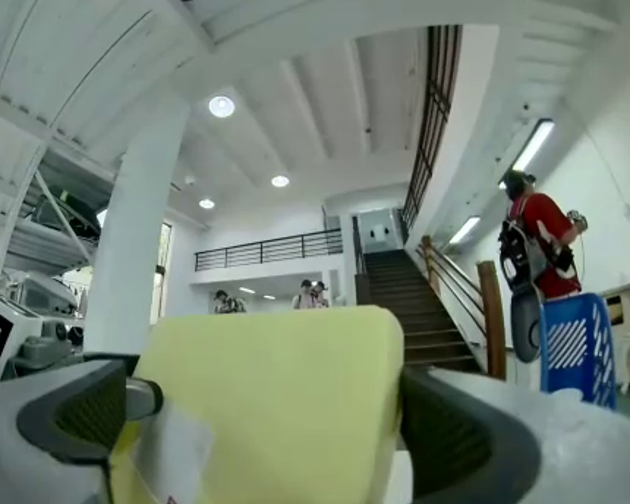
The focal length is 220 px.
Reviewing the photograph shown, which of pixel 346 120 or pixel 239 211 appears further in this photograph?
pixel 239 211

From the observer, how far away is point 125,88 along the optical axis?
3.912 feet

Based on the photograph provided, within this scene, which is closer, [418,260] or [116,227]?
[116,227]

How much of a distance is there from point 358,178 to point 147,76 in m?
7.088

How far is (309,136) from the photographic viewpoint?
682.6 centimetres

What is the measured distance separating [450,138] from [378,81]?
13.397ft

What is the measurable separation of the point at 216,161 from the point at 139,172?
21.989 feet

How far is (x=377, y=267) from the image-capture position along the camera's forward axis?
5.686 meters

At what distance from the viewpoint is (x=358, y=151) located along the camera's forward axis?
25.049 ft

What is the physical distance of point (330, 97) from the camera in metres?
5.513

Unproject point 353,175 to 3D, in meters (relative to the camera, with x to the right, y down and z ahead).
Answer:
(1.404, -2.658, 7.664)

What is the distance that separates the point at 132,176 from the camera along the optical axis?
2.888 feet

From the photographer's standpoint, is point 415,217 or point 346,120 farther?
point 346,120

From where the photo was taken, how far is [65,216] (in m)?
0.664

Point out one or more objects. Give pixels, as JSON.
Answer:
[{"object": "small white label", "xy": [175, 460]}]

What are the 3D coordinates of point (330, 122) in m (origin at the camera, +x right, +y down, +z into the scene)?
(0.601, -3.939, 6.358)

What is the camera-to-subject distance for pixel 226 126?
549.6cm

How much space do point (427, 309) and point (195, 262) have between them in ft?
26.506
